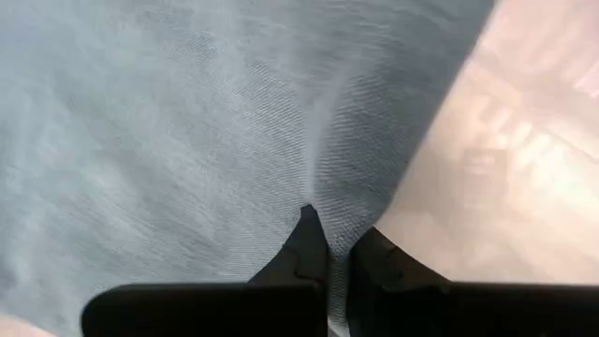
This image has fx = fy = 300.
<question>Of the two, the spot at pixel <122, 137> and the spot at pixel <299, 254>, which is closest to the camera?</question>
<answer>the spot at pixel <299, 254></answer>
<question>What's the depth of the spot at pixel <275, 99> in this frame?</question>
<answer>5.6 inches</answer>
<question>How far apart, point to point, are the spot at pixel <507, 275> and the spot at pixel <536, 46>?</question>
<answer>3.9 inches</answer>
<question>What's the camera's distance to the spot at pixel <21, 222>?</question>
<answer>7.3 inches</answer>
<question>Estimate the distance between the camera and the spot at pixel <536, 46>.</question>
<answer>4.7 inches</answer>
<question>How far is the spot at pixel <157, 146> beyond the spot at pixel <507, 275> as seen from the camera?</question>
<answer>0.9 inches</answer>
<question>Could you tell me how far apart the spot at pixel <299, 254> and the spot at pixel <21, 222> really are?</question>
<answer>8.2 inches</answer>
